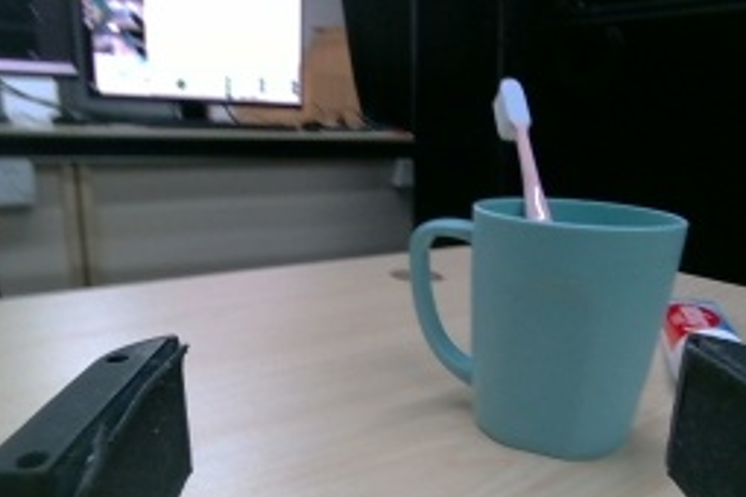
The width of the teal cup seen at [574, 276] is 11.0 cm.
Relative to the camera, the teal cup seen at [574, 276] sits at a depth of 23.8 cm.
